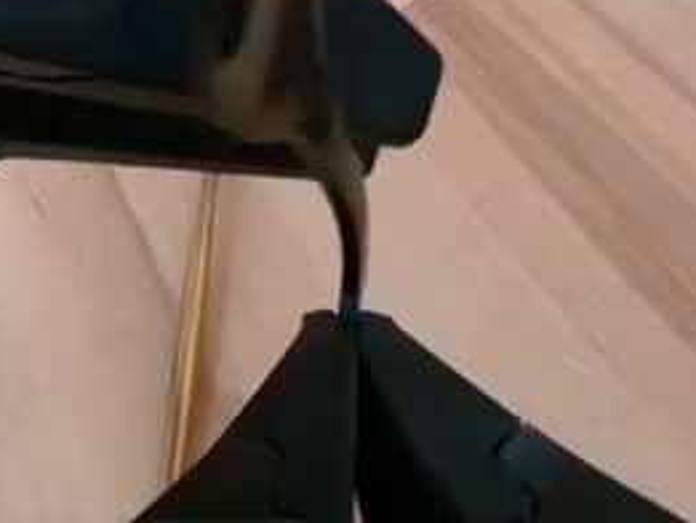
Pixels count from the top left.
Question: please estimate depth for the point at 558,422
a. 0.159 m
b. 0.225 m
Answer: b

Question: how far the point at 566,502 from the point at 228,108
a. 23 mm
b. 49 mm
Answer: b

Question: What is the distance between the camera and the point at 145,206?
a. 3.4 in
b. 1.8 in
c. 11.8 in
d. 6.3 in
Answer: c

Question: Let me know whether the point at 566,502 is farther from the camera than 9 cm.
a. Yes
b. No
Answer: b

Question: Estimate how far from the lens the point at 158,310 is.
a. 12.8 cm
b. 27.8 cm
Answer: b

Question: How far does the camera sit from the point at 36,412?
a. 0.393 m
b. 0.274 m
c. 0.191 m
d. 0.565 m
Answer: b

